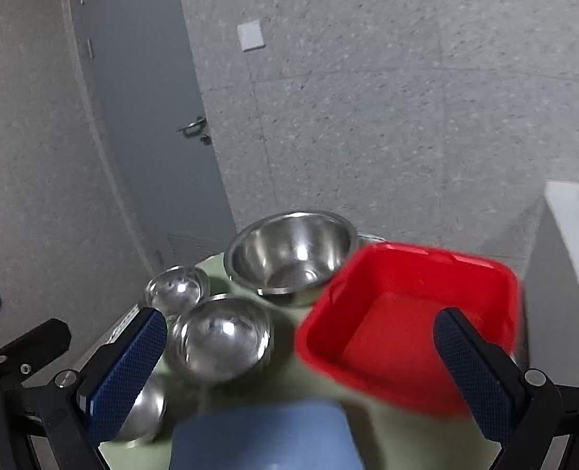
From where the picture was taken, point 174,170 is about 142 centimeters away.
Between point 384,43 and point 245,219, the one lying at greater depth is point 245,219.
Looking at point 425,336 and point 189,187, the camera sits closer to point 425,336.
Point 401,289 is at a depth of 43 centimeters.
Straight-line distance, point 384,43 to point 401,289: 66 centimeters.
